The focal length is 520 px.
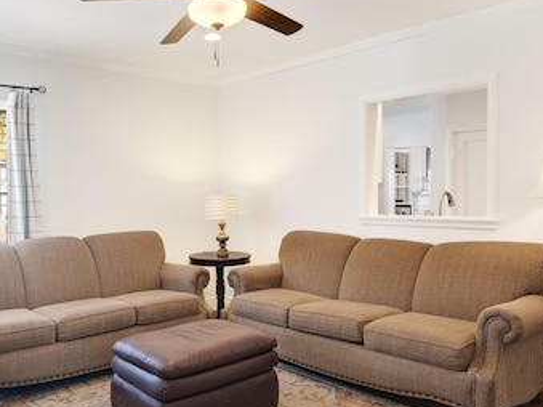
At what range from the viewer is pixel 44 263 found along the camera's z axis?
392 cm

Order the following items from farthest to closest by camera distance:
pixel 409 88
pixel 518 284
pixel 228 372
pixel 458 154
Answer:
pixel 458 154, pixel 409 88, pixel 518 284, pixel 228 372

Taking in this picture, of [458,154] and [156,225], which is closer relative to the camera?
[156,225]

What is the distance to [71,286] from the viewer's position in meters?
3.99

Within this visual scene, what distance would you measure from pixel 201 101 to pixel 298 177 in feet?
5.01

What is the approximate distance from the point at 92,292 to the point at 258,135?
238cm

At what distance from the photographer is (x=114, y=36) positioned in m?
4.04

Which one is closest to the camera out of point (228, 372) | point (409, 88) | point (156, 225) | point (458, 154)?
point (228, 372)

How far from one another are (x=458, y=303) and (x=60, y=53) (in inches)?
151

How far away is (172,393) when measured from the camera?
8.50 feet

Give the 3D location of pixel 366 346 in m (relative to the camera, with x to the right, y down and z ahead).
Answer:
(0.59, 0.91, 3.38)

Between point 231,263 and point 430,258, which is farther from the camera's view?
point 231,263

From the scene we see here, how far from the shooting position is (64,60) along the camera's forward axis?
4.58 metres

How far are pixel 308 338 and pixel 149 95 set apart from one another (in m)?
3.00

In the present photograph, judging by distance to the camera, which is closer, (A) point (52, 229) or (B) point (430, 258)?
(B) point (430, 258)

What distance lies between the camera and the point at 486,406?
2.89 meters

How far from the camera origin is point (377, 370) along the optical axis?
3.31 metres

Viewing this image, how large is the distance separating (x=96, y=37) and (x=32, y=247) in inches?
70.1

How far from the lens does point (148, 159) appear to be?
5244mm

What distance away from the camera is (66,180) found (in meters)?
4.61

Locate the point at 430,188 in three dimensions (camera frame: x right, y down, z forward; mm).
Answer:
(2207, -221, 7568)

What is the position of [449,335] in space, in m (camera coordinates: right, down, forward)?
(0.99, 0.74, 3.05)

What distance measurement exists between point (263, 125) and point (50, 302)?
8.96 feet
